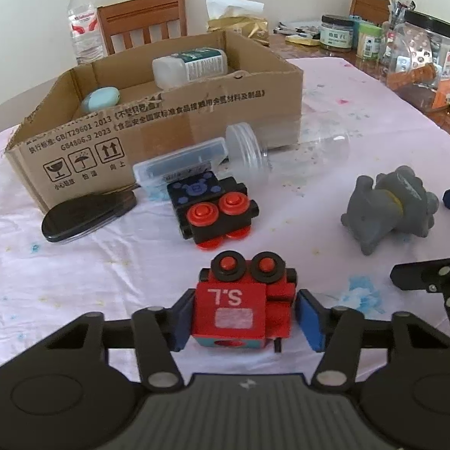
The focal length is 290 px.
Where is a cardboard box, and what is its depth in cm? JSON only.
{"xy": [159, 123], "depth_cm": 19.6}
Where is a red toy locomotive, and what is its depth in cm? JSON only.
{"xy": [243, 308], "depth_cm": 13.1}
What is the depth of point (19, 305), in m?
0.159
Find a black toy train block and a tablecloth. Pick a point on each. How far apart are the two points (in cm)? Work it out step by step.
Black toy train block: at (214, 210), depth ~ 17.7 cm
Tablecloth: at (328, 96), depth ~ 34.1 cm
Gap across the image ~ 20.7 cm
Depth gap = 34.1 - 17.7 = 16.4 cm
Straight-line distance = sqrt(gap across the image**2 + depth gap**2) = sqrt(20.7**2 + 16.4**2) = 26.4 cm
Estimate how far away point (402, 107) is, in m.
0.330
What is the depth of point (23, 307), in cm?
15.8
